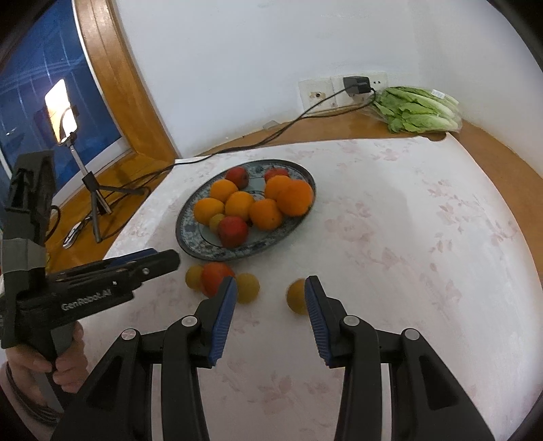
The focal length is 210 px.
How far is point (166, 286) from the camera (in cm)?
20.3
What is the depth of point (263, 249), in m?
0.18
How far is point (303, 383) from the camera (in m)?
0.11
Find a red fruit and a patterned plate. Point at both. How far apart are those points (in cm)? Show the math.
Red fruit: pixel (238, 175), depth ≈ 26.5 cm
Patterned plate: pixel (197, 239), depth ≈ 23.1 cm
Offset across the image ≈ 9.3 cm
Depth offset = 26.5 - 23.1 = 3.4 cm
Straight-line distance = sqrt(offset across the image^2 + depth offset^2) = sqrt(9.3^2 + 3.4^2) = 9.9 cm
